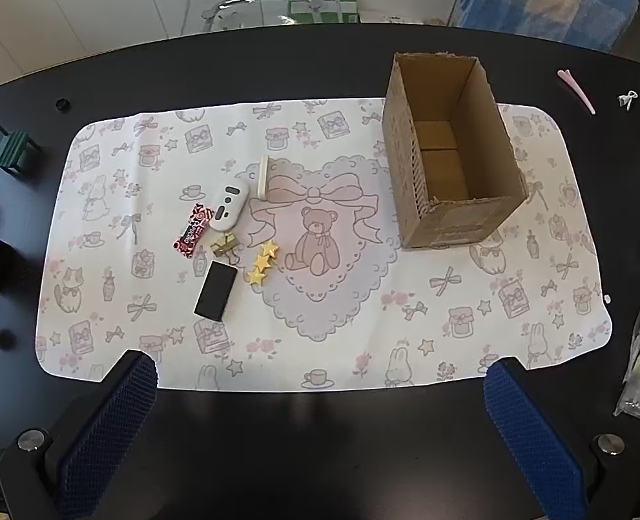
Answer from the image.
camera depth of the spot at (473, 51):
56.3 centimeters
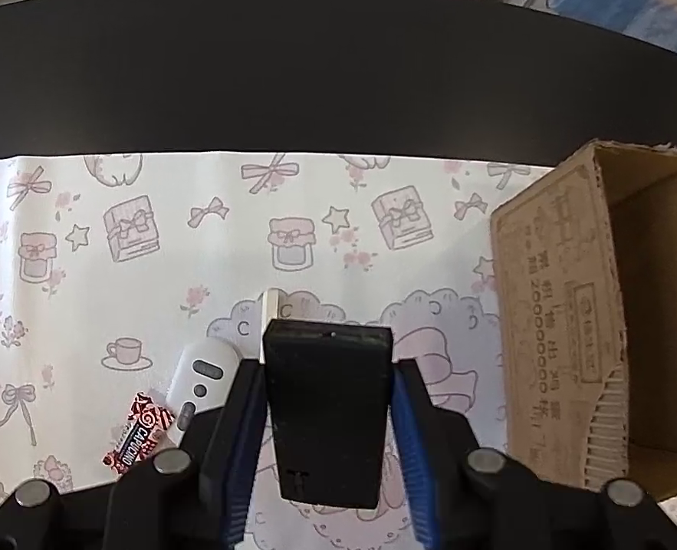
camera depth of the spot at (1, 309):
27.9 centimeters
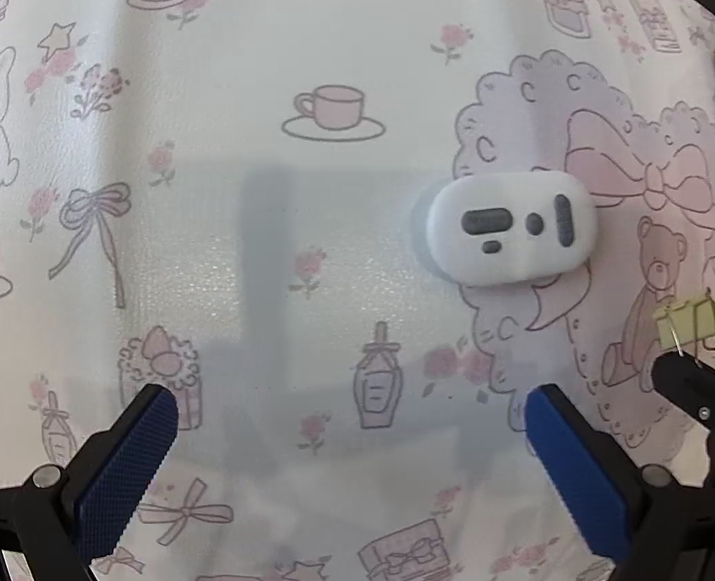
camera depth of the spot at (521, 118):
15.0 centimeters
